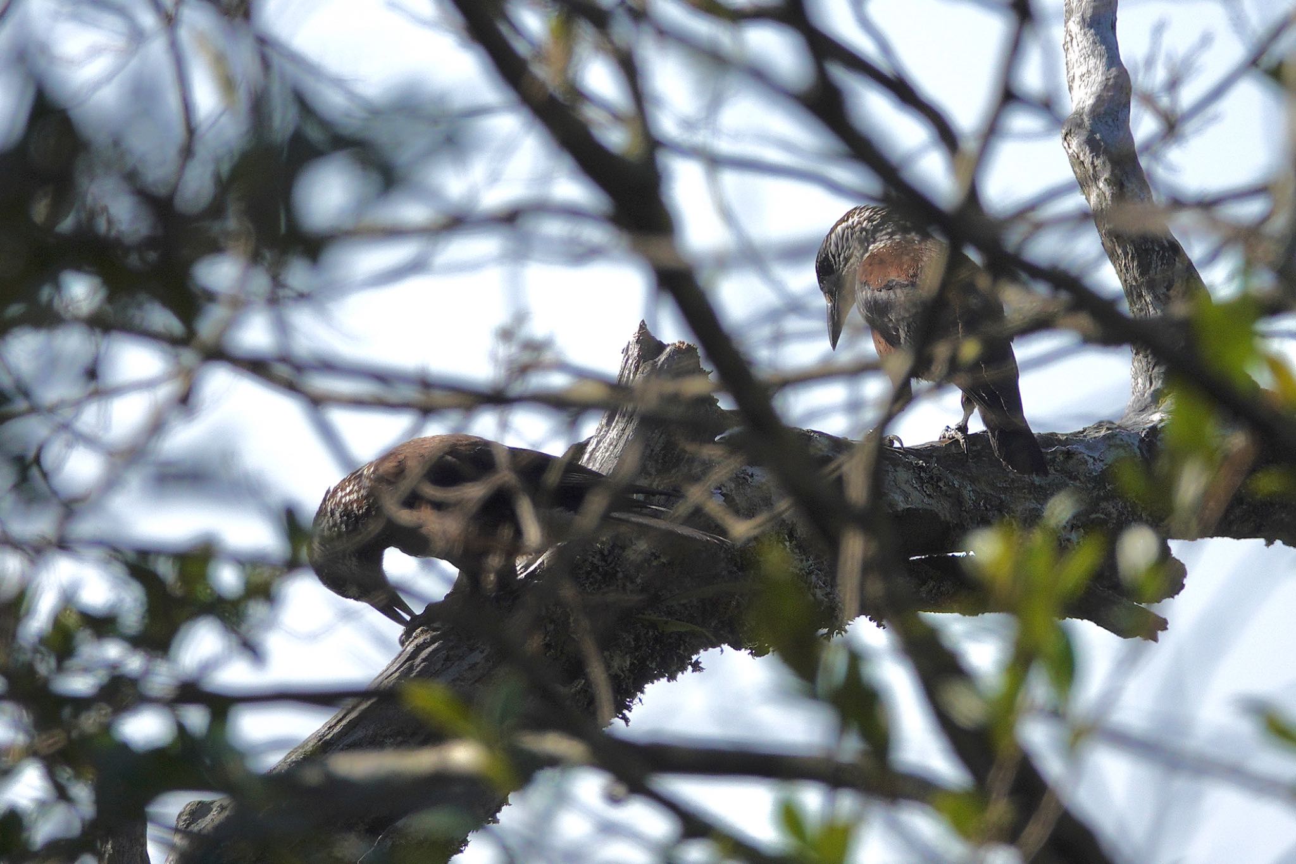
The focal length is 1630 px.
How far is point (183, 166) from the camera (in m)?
0.581
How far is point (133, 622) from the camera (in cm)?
62.2
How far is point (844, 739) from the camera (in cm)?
51.0
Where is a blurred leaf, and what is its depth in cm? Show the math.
Position in the image: (785, 611)
Edge pixels: (762, 540), (806, 682)
Size in pixels = sqrt((806 - 762)**2 + (682 - 540)**2) = 149 px
Physical size ~ 4.6 cm
Depth = focal length * physical size / size in pixels = 1630 * 4.6 / 149 = 50.3 cm
